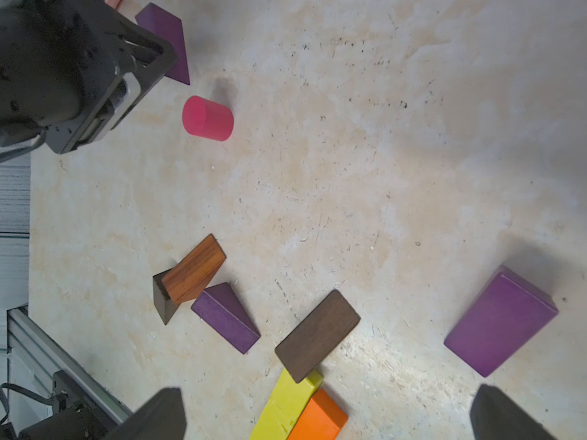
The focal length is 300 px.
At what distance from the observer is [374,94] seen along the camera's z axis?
0.20 m

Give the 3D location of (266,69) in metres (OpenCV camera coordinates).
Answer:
(-0.021, -0.116, 0.258)

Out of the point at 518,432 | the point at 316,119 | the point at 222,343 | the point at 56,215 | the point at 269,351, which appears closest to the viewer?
the point at 518,432

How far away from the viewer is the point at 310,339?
22.5 cm

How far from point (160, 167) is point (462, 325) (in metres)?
0.33

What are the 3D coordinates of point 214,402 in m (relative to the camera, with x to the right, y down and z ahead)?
(-0.078, 0.173, 0.322)

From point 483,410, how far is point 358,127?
171 mm

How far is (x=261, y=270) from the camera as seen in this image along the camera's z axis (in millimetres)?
273

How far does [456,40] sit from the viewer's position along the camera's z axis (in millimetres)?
169

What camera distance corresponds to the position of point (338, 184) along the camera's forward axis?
22.2cm

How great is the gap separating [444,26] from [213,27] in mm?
209

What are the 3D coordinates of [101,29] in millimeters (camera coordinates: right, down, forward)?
(-101, -95, 178)

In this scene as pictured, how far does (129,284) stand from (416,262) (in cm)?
35.7

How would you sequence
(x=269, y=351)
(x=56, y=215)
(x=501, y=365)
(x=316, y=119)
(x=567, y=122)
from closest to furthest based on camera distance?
(x=567, y=122)
(x=501, y=365)
(x=316, y=119)
(x=269, y=351)
(x=56, y=215)

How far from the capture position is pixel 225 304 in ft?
0.92

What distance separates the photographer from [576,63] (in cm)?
13.6

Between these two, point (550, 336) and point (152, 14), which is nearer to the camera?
point (550, 336)

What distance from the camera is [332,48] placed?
0.22m

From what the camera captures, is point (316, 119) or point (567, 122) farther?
point (316, 119)

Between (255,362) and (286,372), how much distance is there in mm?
50

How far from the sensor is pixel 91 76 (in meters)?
0.19

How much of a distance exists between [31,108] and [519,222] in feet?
0.87

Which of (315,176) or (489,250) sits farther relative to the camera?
(315,176)
